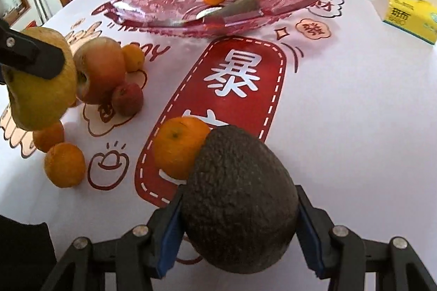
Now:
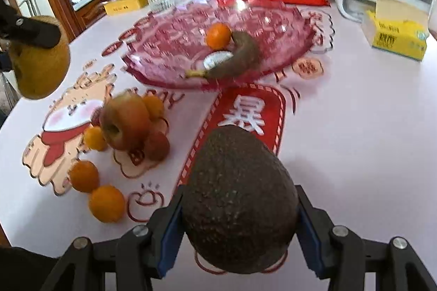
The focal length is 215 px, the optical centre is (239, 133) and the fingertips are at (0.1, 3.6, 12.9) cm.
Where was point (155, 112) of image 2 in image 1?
[133, 64]
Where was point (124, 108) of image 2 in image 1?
[94, 53]
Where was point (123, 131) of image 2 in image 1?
[91, 79]
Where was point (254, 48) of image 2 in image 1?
[254, 1]
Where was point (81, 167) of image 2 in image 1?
[48, 126]
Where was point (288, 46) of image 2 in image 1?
[292, 2]
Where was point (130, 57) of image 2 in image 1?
[113, 4]
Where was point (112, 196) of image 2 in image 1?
[71, 156]
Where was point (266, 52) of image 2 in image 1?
[267, 6]
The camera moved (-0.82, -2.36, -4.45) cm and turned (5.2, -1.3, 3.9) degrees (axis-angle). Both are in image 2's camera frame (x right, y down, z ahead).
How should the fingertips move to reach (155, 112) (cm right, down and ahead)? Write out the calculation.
Match in image 1: (133, 64)
Lens distortion: too large to triangulate
Depth by eye ~ 25.9 cm
Right of the camera ~ -10.8 cm
Down from the camera ~ -2.6 cm
From the fingertips = (right, down, depth) - fingertips = (-10.8, -2.6, 25.9) - (0.1, 3.6, 12.9) = (-10.9, -6.2, 13.0) cm
Between the fingers? no
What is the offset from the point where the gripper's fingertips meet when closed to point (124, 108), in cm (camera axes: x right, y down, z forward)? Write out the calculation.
Match in image 1: (94, 53)
Lens distortion: too large to triangulate
Depth by eye ~ 20.2 cm
Right of the camera ~ -12.2 cm
Down from the camera ~ -2.6 cm
From the fingertips = (right, down, depth) - fingertips = (-12.2, -2.6, 20.2) - (0.1, 3.6, 12.9) = (-12.3, -6.2, 7.3) cm
Between the fingers? no
